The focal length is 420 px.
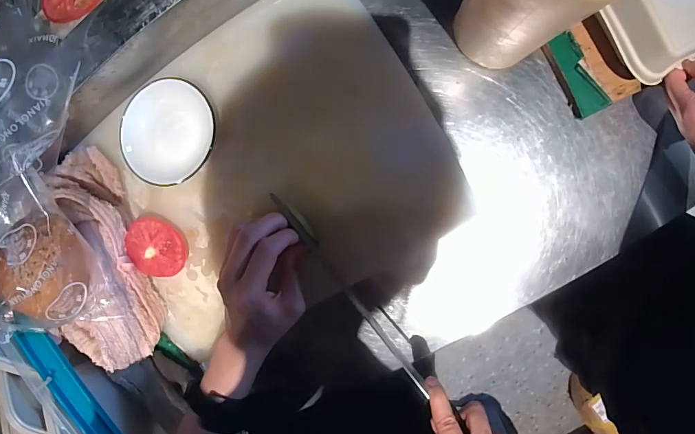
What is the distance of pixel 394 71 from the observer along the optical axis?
0.36 meters

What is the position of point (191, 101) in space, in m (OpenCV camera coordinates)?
(-0.142, -0.111, 0.362)

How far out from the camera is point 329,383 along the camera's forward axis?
0.45 metres

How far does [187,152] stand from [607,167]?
1.351 ft

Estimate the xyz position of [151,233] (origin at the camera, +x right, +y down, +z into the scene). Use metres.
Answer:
(-0.188, 0.011, 0.376)

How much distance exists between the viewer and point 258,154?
1.207 feet

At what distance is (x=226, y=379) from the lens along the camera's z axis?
347mm

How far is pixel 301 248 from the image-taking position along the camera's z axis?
0.35 meters

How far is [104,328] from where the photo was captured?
0.34m

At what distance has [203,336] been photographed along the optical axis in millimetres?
407

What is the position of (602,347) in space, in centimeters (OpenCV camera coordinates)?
(38.2, 17.7, 51.9)

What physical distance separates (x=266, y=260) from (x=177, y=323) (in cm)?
16.1

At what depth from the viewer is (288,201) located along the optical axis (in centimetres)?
37.2

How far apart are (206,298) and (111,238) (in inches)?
4.53

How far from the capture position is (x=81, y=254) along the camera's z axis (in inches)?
12.35

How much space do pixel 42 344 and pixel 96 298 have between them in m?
0.08

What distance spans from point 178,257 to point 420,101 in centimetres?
26.7
